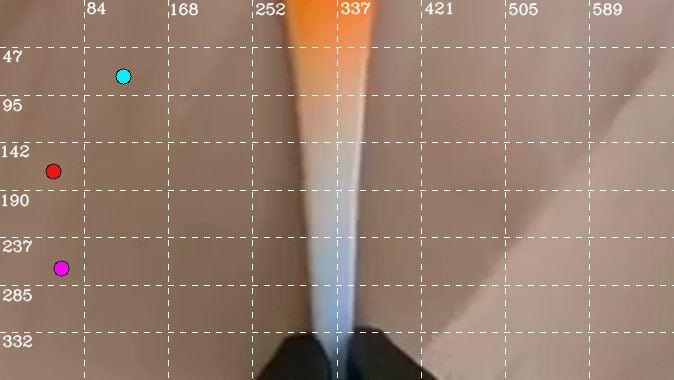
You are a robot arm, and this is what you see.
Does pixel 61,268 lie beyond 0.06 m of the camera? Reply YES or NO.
YES
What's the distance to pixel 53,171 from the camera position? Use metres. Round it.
0.09 m
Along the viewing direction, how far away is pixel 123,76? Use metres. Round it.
0.09 m
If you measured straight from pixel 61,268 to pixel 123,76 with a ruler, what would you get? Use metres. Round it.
0.02 m
